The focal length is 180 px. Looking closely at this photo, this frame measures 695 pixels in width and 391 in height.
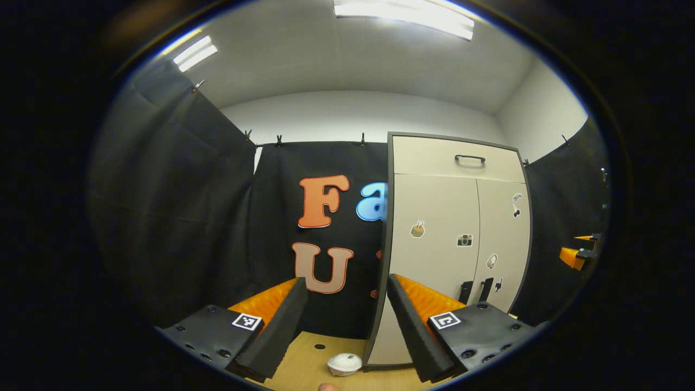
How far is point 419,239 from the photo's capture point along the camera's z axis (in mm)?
485

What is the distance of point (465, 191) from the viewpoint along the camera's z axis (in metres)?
0.49

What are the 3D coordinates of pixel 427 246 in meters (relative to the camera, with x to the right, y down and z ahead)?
(0.249, 0.179, 0.477)

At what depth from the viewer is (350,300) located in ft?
2.59

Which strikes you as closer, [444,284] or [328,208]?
[444,284]

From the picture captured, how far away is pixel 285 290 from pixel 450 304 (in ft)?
0.41

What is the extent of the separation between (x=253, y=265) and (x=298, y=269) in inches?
10.24

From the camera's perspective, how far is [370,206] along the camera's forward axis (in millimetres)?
903

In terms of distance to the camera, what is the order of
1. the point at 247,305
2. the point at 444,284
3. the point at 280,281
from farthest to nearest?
the point at 280,281 > the point at 444,284 > the point at 247,305

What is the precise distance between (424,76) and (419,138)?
1677mm

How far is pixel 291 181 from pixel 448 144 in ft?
2.73

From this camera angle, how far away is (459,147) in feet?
1.67

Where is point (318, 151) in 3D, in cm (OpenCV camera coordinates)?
(-17.7, -31.6, 105.3)

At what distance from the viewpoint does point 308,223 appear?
907 mm

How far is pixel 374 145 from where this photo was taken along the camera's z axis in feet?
3.42

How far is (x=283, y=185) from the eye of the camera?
97.0 cm

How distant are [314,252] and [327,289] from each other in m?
0.25

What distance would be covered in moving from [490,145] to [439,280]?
60.8 cm

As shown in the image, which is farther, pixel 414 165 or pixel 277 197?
pixel 277 197

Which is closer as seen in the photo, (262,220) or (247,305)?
(247,305)

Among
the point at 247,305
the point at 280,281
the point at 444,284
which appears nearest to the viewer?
the point at 247,305

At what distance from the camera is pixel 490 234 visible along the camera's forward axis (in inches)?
17.14

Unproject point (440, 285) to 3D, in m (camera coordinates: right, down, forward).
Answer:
(0.308, 0.335, 0.437)
